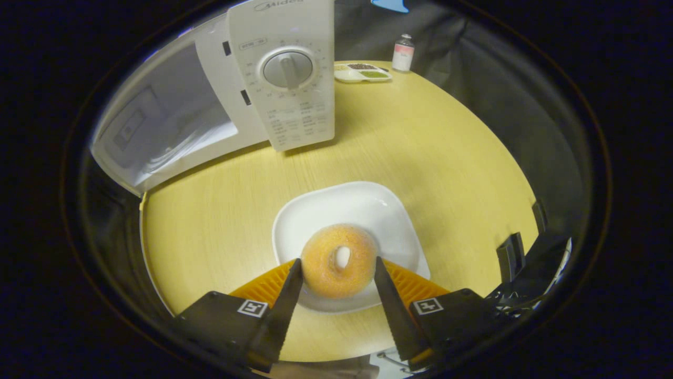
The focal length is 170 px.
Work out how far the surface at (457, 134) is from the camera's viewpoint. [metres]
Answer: ~0.237 metres
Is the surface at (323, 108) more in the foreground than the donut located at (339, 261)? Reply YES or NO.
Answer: NO
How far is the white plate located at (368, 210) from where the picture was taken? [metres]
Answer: ~0.174 metres
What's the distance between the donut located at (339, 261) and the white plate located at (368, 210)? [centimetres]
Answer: ~6.8 centimetres
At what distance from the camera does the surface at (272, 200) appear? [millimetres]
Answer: ~184 millimetres
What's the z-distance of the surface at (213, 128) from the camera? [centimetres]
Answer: ~18.4 centimetres
